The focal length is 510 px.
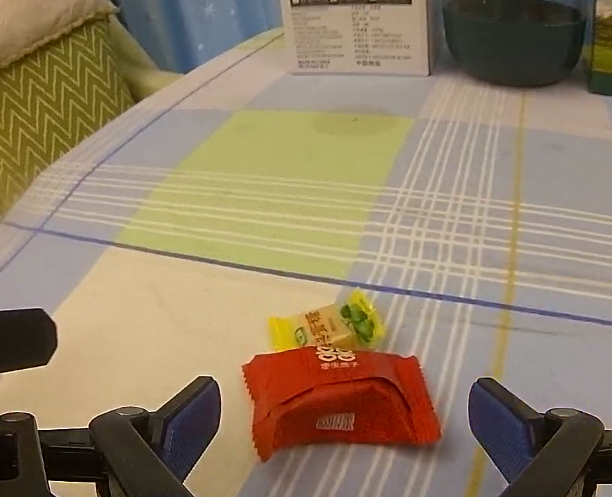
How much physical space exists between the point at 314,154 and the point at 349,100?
3.55 inches

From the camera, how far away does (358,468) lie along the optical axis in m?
0.168

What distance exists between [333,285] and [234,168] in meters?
0.138

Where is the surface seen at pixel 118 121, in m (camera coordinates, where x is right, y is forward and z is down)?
(-0.177, 0.455, -0.119)

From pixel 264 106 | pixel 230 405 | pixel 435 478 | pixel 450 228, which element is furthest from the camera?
pixel 264 106

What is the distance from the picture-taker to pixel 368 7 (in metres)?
0.412

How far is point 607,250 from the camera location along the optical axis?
0.228 meters

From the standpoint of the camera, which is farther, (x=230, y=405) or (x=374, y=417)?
(x=230, y=405)

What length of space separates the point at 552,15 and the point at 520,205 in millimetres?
212

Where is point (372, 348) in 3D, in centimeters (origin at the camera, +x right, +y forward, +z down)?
(2.7, 20.5, 4.0)

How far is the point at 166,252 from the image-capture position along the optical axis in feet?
0.929

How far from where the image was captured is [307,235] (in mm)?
275

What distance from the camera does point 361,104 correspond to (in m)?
0.396

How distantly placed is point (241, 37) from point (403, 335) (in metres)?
1.020

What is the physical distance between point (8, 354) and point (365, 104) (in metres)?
0.325

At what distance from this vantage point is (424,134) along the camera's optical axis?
34.4 cm

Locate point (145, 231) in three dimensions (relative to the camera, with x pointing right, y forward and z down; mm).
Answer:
(-96, 303, -10)

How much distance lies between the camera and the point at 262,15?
3.368 ft

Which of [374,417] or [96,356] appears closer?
[374,417]

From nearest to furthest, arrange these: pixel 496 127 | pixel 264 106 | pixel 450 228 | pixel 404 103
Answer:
pixel 450 228, pixel 496 127, pixel 404 103, pixel 264 106

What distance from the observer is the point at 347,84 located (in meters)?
0.435

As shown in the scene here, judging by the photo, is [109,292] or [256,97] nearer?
[109,292]

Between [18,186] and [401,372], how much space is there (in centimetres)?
101.3
